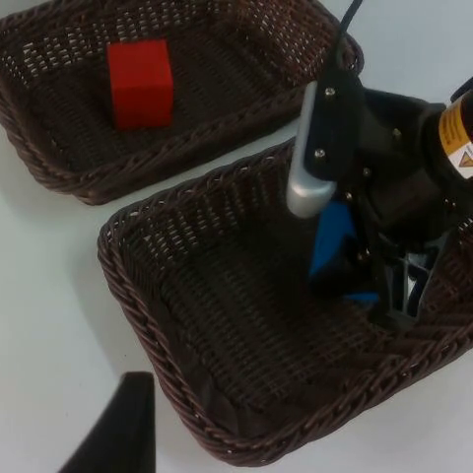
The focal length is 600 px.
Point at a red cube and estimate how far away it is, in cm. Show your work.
Location: (141, 78)
Edges: (137, 42), (146, 126)
Apparent size = sqrt((146 - 137)**2 + (126 - 42)**2) = 84 px
Real size ~ 6.8 cm
Distance = focal length * real size / apparent size = 600 * 6.8 / 84 = 48.6 cm
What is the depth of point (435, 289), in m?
0.455
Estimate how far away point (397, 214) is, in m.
0.347
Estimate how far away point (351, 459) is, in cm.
40.6
